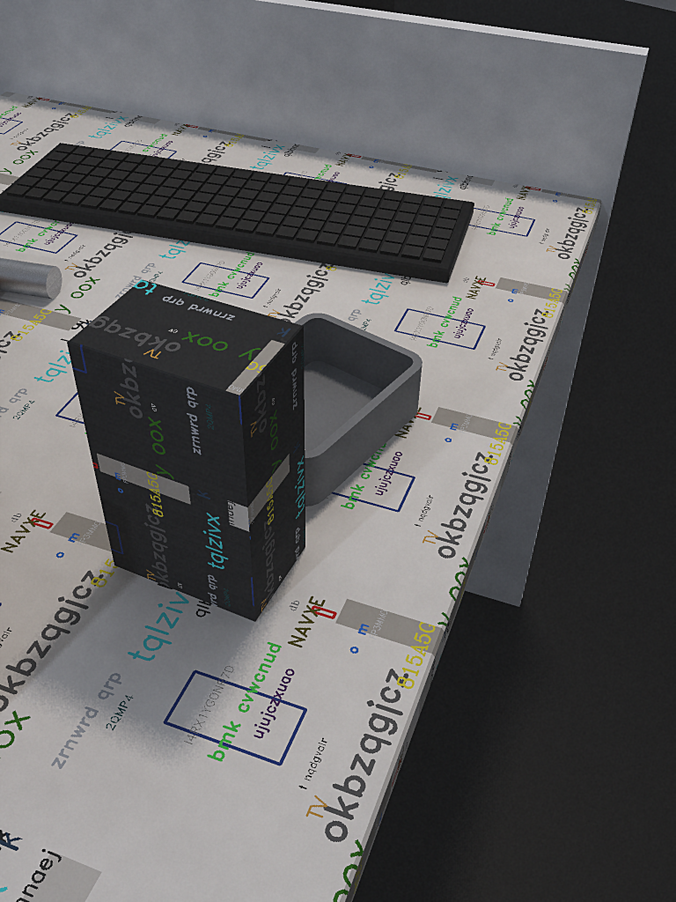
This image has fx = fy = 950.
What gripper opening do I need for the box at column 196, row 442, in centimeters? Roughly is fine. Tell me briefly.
Close to 12 centimetres.
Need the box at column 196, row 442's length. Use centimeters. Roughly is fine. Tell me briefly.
18 centimetres or so.
